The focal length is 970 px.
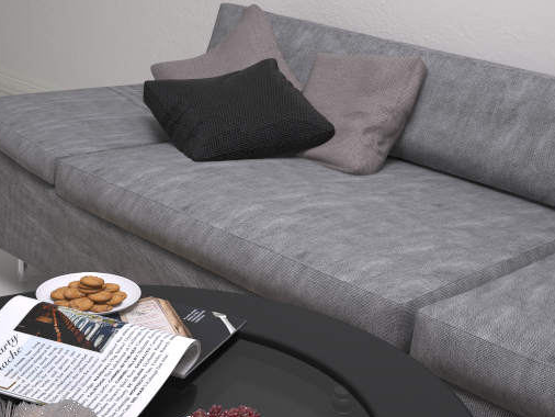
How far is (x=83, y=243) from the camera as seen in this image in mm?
2445

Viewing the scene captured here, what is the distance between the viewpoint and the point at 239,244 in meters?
2.06

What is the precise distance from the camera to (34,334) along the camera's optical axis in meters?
1.47

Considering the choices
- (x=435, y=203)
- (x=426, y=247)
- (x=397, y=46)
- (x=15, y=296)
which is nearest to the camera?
(x=15, y=296)

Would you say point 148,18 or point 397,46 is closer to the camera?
point 397,46

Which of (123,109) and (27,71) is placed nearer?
(123,109)

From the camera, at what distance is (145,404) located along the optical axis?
52.8 inches

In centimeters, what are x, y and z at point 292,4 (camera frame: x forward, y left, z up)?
(338, -5, 71)

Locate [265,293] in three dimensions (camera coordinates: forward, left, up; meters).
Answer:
(2.01, 0.02, -0.17)

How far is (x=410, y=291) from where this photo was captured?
1.84m

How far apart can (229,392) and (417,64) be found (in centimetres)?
140

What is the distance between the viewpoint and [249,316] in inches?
64.9

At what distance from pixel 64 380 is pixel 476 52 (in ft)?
6.19

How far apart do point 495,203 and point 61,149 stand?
1103 mm

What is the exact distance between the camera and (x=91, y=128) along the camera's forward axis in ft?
8.72

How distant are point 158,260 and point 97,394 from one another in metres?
0.91

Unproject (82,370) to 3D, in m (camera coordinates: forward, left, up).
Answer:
(1.40, 0.27, -0.22)

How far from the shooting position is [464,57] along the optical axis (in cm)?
260

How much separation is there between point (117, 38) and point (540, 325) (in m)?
2.79

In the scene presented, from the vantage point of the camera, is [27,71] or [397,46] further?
[27,71]

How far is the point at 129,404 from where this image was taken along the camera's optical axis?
1.34m

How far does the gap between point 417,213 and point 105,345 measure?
99 centimetres

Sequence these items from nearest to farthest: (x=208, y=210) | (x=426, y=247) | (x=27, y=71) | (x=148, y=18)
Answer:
1. (x=426, y=247)
2. (x=208, y=210)
3. (x=148, y=18)
4. (x=27, y=71)
